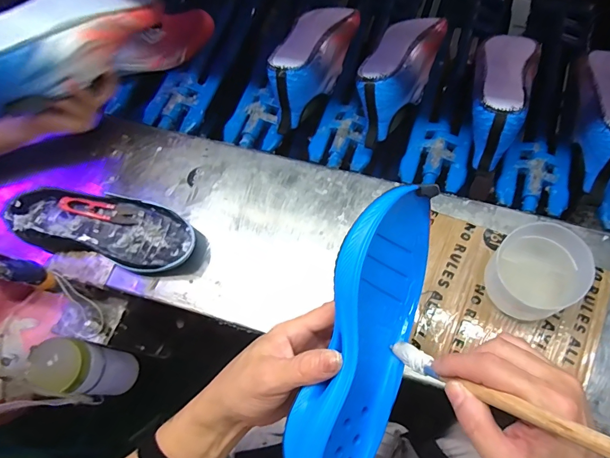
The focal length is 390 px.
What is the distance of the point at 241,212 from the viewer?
0.548 metres

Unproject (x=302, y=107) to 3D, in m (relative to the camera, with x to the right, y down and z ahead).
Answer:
(0.001, -0.174, 0.585)

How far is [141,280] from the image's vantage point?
0.531 m

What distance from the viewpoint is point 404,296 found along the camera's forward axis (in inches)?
13.47

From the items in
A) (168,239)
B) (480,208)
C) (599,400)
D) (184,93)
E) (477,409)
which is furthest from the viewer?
(184,93)

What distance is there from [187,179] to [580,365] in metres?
0.550

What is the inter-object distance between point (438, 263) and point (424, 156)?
0.623ft

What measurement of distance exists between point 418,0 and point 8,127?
65.8 centimetres

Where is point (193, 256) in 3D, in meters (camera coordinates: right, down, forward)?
(-0.140, 0.038, 0.526)

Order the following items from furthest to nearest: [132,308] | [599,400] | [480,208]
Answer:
[132,308]
[480,208]
[599,400]

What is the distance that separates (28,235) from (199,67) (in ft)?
1.212

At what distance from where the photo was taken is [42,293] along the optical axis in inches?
31.75

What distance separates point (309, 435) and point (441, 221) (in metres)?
0.309

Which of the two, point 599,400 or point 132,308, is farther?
point 132,308

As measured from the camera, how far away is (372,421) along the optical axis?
310 millimetres

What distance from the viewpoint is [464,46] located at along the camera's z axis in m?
0.646

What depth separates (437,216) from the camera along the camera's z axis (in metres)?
0.481

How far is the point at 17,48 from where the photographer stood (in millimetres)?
494

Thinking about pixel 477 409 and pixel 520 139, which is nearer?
pixel 477 409

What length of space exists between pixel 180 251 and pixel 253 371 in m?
0.253

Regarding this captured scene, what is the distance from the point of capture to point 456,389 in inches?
9.59

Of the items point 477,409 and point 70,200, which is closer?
point 477,409

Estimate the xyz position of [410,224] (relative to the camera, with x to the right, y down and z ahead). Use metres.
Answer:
(0.091, -0.003, 0.326)
